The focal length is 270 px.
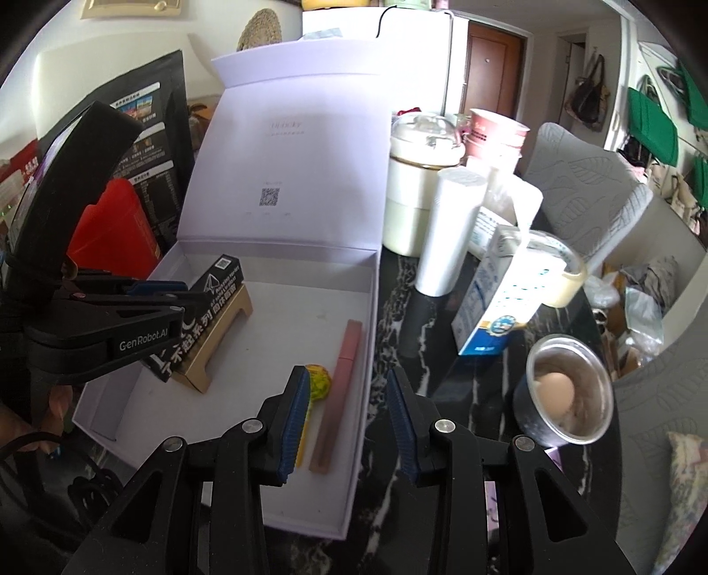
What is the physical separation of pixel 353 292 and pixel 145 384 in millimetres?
234

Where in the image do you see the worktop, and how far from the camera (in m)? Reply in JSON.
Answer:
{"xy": [443, 363], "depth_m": 0.231}

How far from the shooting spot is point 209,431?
18.1cm

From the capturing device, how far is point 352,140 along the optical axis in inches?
9.43

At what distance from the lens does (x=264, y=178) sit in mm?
247

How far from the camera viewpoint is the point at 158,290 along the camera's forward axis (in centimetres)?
15.9

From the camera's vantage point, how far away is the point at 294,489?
157 millimetres

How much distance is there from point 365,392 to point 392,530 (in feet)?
0.355

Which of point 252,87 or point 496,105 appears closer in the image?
point 252,87

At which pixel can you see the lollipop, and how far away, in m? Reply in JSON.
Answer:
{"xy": [320, 381], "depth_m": 0.191}

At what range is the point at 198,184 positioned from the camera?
254 mm

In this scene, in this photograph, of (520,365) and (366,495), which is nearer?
(366,495)

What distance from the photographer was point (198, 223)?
0.831 feet

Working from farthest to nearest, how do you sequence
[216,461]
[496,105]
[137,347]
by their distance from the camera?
[496,105]
[137,347]
[216,461]

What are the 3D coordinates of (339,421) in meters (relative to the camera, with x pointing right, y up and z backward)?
(-0.006, -0.087, -0.186)

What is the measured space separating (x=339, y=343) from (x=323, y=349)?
15 mm

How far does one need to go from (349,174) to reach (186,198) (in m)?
0.186

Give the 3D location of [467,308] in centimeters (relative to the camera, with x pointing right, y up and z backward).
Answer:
(10.4, -0.6, -22.3)

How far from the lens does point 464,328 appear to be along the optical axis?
22.5cm

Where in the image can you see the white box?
(354,442)
